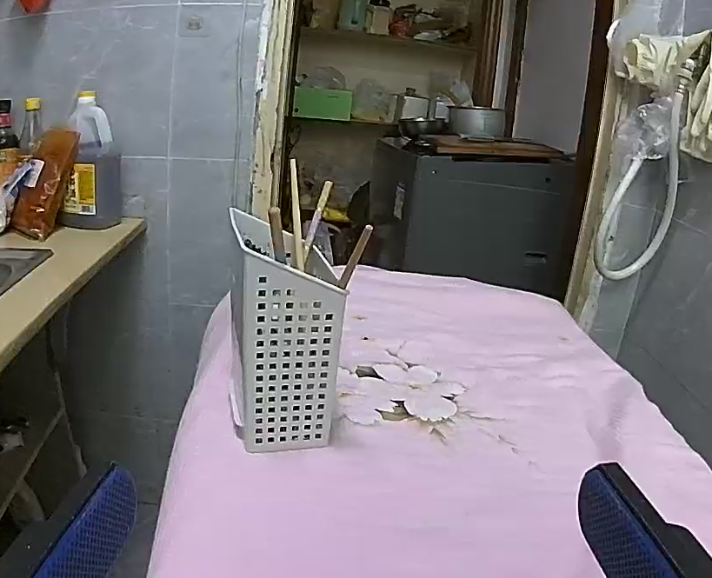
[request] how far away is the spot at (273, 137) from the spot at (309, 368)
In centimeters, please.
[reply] 69.3 centimetres.
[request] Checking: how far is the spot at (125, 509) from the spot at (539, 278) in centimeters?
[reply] 154.5 centimetres.
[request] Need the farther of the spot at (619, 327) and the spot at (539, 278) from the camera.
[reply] The spot at (539, 278).
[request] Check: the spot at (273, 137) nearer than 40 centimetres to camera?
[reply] No.
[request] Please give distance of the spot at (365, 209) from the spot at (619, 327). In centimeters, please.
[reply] 104.2 centimetres.
